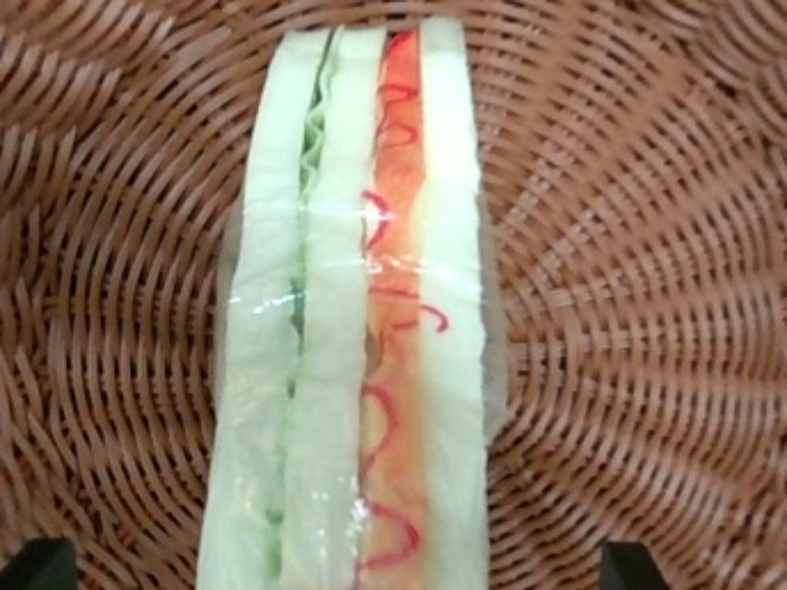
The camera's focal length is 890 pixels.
For the fingertips to be even with the basket seen at (772, 124), the arm must advance 9.0 cm.
Aiming the tool tip at the sandwich seen at (348, 396) without moving forward requires 0.1 cm to the right and 3.0 cm up.
Measured sideways from the fingers, the position of the basket seen at (772, 124) is 11.0 cm to the right.
Pointing the TCP at the basket seen at (772, 124) means moving it in the image up.
